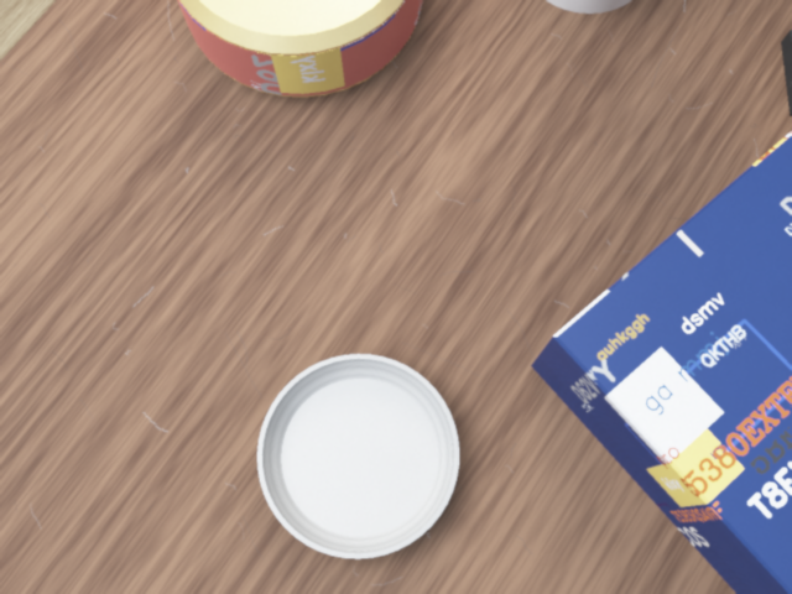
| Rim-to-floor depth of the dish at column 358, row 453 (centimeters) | 0.8 cm |
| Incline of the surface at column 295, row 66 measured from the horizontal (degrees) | 90° |
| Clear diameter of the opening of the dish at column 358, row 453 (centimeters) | 5.7 cm |
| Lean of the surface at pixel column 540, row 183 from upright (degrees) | 90° |
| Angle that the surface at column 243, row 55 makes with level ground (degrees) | 90° |
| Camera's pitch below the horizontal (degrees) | 74° |
